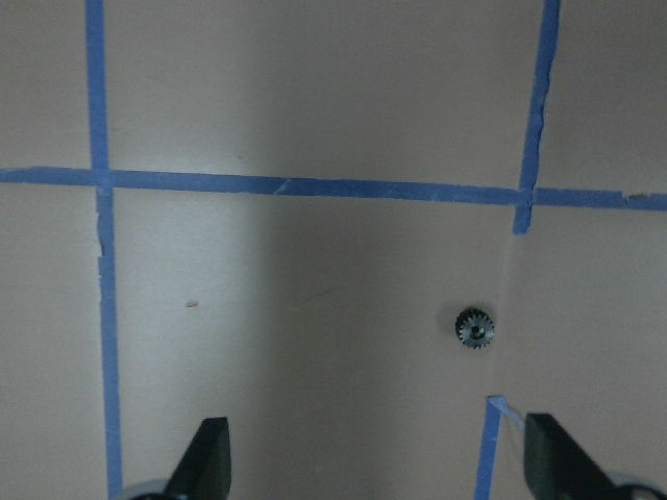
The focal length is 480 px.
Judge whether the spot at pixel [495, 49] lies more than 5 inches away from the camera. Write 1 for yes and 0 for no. 1
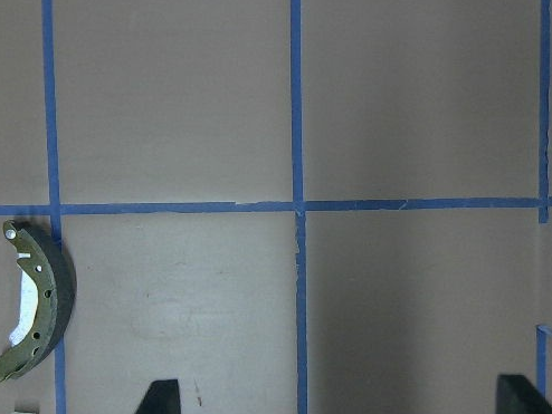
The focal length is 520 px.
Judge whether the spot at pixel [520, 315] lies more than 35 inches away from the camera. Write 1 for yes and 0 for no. 0
